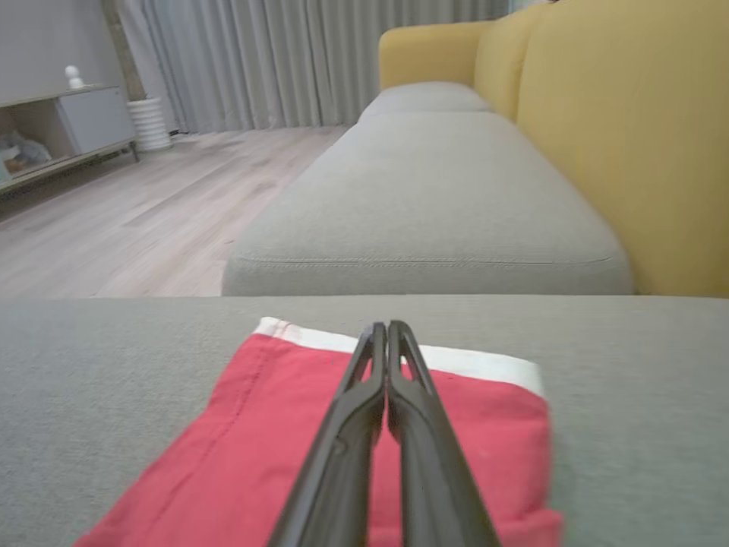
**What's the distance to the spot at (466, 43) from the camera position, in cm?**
~227.0 cm

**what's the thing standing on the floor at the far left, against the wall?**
it's a low cabinet with an open shelf.

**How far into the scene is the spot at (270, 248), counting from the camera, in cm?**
~51.6 cm

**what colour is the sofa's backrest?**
the backrest is yellow.

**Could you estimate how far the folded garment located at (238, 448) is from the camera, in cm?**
~15.6 cm

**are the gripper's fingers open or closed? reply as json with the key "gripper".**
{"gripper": "closed"}

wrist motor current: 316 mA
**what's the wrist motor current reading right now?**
the wrist motor current is 316 mA.

